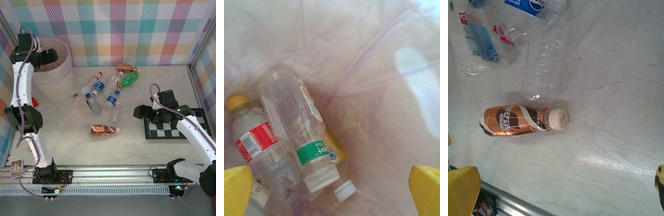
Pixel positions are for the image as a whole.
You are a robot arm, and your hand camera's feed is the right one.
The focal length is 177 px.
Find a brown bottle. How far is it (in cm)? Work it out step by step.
Location: (517, 120)
Endpoints: (522, 105), (524, 134)
Size in pixels = sqrt((524 - 522)^2 + (134 - 105)^2) = 29 px
Actual size ≈ 4.7 cm
Distance from the camera = focal length * actual size / size in pixels = 177 * 4.7 / 29 = 28.7 cm
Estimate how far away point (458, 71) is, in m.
0.33
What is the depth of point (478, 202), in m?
0.48
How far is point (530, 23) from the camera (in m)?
0.26
